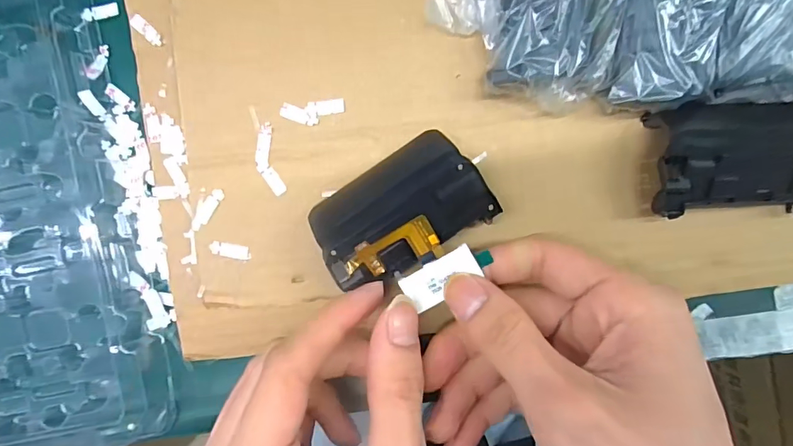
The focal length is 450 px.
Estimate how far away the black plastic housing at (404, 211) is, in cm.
19.0
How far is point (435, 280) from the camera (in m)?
0.179
